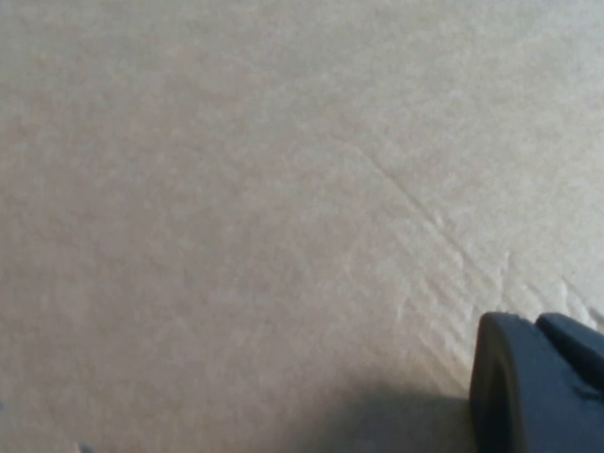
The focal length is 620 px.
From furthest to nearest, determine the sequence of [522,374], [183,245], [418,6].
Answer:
[418,6]
[183,245]
[522,374]

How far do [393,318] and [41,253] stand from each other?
0.066 metres

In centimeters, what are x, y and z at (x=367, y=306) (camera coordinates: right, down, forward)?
(1.2, 1.5, 11.9)

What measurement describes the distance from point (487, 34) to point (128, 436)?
0.136 metres

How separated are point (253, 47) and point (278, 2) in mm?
19

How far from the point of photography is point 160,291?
112 millimetres

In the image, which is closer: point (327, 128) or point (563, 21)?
point (327, 128)

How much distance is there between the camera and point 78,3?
0.151 m

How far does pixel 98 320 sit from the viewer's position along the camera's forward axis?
0.353 ft

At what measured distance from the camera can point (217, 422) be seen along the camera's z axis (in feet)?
0.338

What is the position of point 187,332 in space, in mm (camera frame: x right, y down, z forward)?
(-20, 19, 110)

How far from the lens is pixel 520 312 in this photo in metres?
0.126

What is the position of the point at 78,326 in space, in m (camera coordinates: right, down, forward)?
(-0.038, 0.017, 0.107)

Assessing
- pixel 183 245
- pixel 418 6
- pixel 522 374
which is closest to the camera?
pixel 522 374

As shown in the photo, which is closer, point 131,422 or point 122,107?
point 131,422

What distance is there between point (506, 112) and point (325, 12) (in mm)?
53

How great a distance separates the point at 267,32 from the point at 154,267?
0.072 m

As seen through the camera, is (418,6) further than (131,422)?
Yes

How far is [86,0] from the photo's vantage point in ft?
0.498

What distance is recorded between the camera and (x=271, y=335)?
0.367 ft

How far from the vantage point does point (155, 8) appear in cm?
15.4

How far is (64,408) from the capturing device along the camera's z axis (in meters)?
0.101
